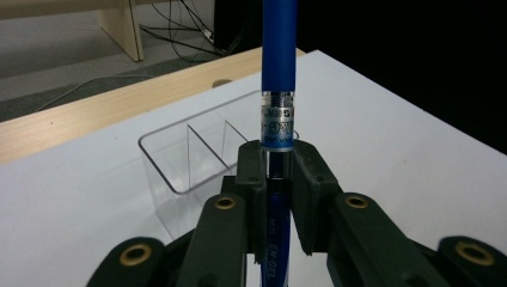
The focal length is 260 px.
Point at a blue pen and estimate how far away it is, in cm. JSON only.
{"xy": [283, 30], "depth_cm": 8.5}
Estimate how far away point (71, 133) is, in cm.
33.9
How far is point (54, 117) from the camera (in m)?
0.353
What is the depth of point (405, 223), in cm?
29.7
